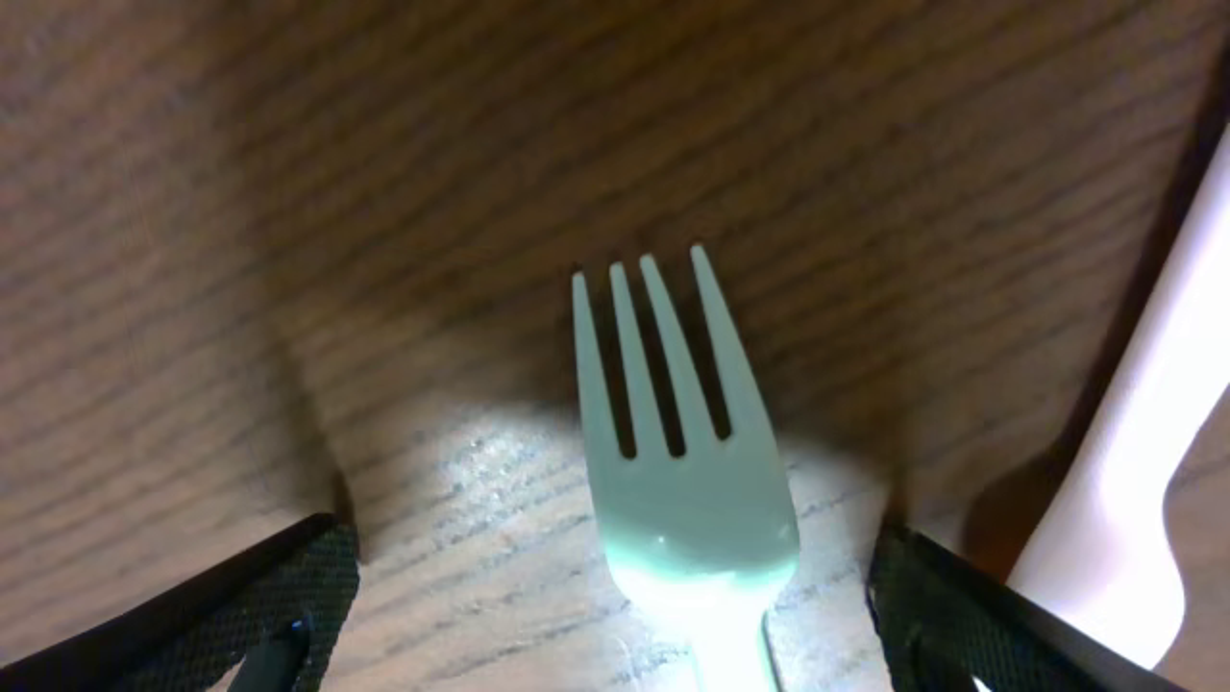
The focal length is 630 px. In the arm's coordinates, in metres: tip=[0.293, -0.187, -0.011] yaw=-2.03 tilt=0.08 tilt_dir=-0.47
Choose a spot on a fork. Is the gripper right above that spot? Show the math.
Fork: pixel (694, 510)
Going straight down, the gripper lands at: (608, 559)
Gap right in the image ≈ 0.011 m
Gap up in the image ≈ 0.016 m
Image right, in the arm's axes = (cos(yaw), sin(yaw)) = (cos(-2.03), sin(-2.03)) = (-0.443, -0.896)
Image up, in the arm's axes = (-sin(yaw), cos(yaw)) = (0.896, -0.443)
Move = gap right × image right + gap up × image up = 0.011 × (-0.443, -0.896) + 0.016 × (0.896, -0.443) = (0.009, -0.017) m
New position = tip + move = (0.293, -0.187) + (0.009, -0.017) = (0.302, -0.204) m
Distance to move = √(0.009² + (-0.017)²) = 0.019 m
Lined up (within 0.02 m)? 0.019 < 0.02, so yes
